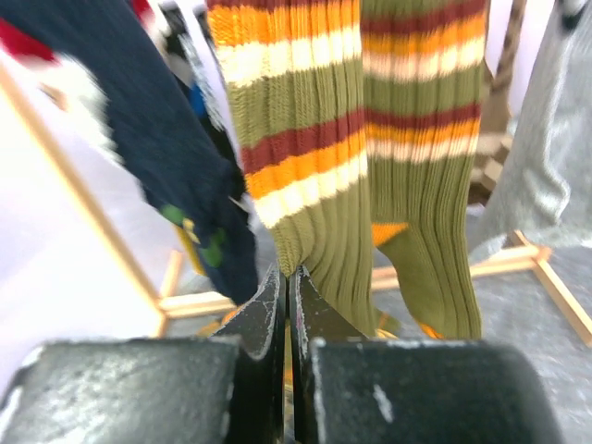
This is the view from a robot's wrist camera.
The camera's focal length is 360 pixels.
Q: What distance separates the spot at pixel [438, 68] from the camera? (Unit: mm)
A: Approximately 181 millimeters.
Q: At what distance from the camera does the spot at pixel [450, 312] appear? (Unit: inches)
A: Approximately 11.6 inches.
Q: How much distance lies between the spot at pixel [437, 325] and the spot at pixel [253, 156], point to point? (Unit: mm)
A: Approximately 260 millimeters.
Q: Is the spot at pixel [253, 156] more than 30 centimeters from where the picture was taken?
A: No.
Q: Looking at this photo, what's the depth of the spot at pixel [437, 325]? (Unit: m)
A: Approximately 0.310 meters.
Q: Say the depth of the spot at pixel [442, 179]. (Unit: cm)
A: Approximately 22.6 centimeters.
